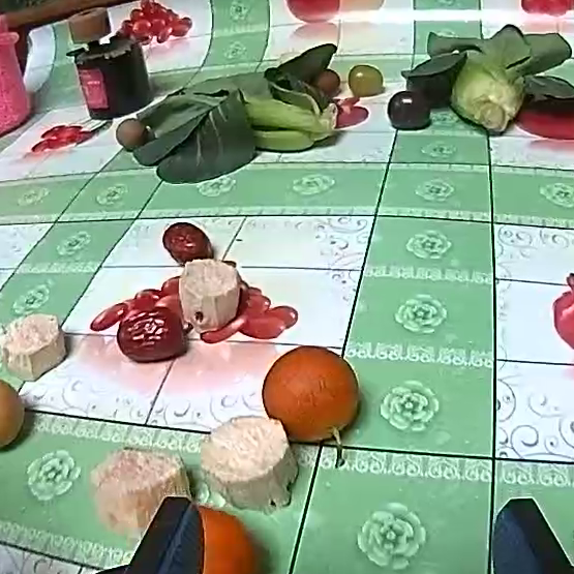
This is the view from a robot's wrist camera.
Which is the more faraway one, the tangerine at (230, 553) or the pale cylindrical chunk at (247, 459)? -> pale cylindrical chunk
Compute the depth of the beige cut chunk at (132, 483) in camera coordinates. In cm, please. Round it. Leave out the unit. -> 19
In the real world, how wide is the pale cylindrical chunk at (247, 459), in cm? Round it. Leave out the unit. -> 3
